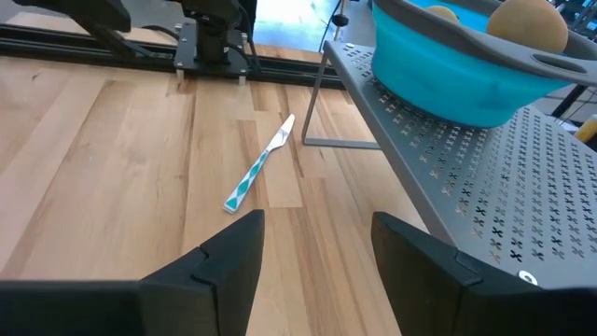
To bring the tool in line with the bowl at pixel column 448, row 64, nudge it right.
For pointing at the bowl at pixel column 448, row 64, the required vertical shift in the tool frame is up.
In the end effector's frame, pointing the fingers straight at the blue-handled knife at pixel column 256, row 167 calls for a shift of 6.3 centimetres to the left and 7.9 centimetres down.
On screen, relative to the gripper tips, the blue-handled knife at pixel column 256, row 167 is higher.
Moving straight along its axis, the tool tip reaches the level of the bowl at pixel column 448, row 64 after 12.8 centimetres.
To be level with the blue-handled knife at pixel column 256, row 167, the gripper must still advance 27.2 centimetres.
